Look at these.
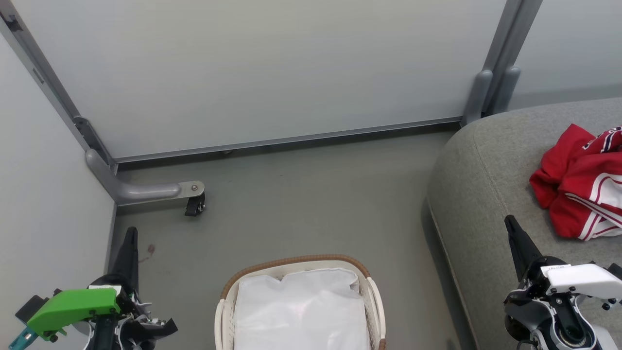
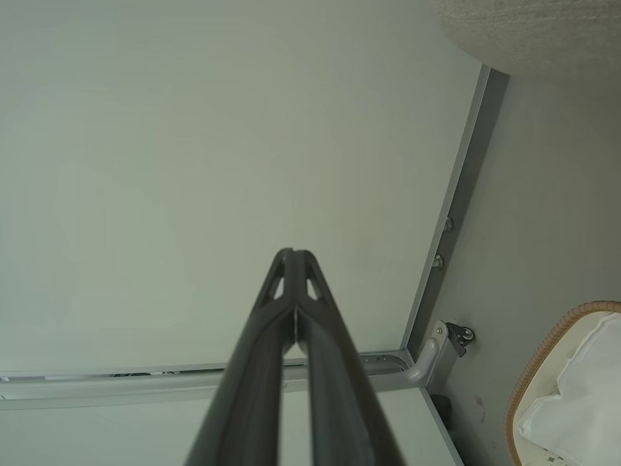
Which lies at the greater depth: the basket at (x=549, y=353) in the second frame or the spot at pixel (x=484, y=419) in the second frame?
the spot at pixel (x=484, y=419) in the second frame
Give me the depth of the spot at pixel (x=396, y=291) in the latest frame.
approximately 0.835 m
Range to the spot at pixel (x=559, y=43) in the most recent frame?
approximately 0.196 m
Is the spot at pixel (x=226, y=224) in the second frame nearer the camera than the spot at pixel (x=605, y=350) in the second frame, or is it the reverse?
the spot at pixel (x=605, y=350) in the second frame
